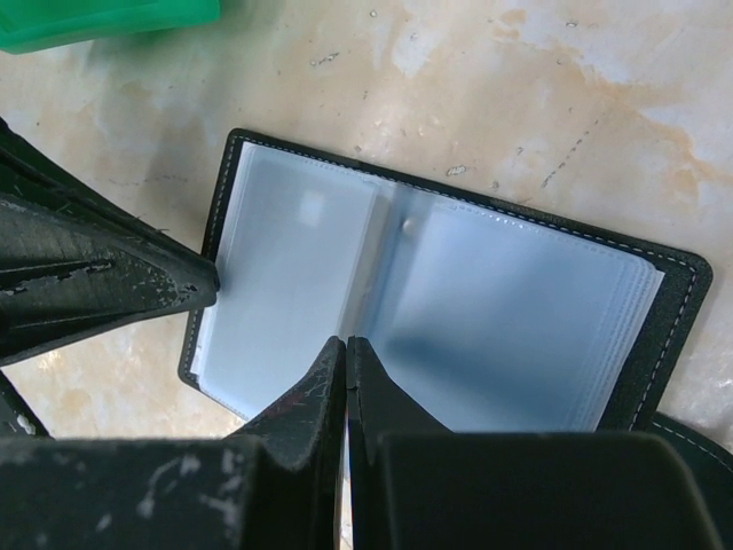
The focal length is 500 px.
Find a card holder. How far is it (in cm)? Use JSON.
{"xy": [522, 309], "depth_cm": 13.6}
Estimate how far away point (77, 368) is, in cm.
24.3
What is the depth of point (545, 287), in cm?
13.4
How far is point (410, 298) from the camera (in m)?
0.152
